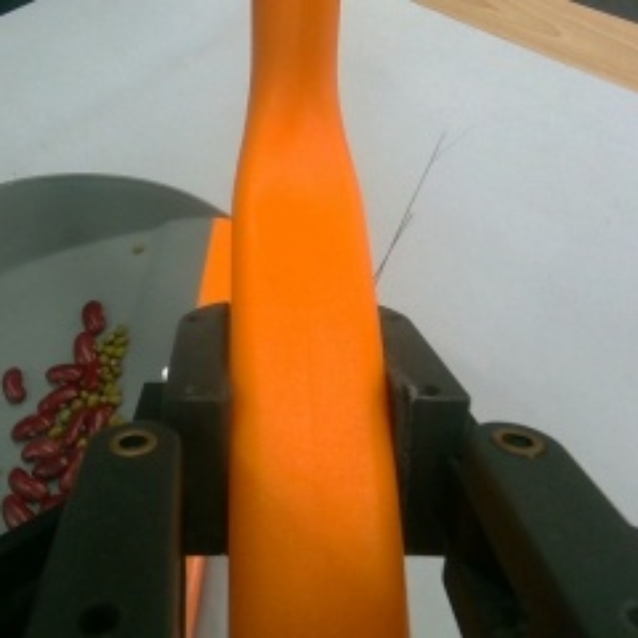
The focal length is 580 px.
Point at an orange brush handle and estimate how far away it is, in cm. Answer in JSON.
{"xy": [315, 546], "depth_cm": 7.3}
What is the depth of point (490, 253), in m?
0.24
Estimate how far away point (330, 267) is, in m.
0.09
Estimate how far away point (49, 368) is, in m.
0.23
